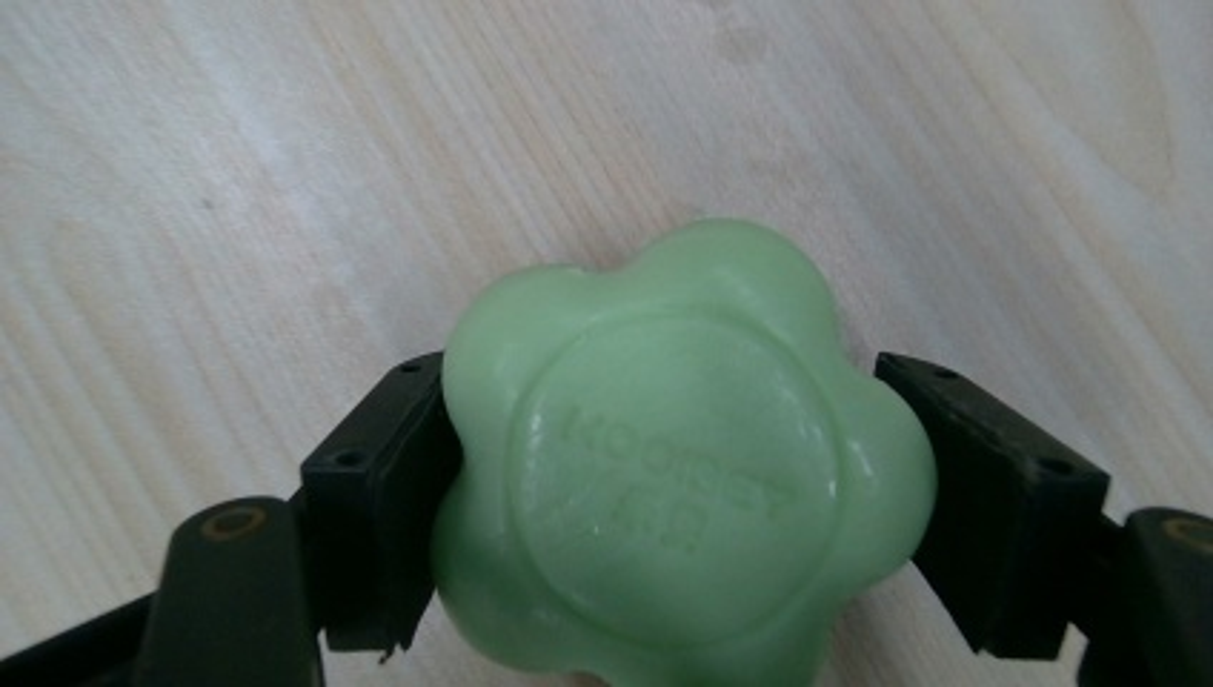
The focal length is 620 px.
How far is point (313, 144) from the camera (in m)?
0.10
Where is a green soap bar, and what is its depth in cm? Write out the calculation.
Location: (693, 493)
Opposite edges: (467, 453), (928, 453)
Size in the image = 928 − 467 = 461 px
Real size ≈ 5.3 cm
Depth = focal length × real size / size in the image = 620 × 5.3 / 461 = 7.1 cm
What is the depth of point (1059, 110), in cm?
10.6
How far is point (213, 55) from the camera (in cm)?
10.2
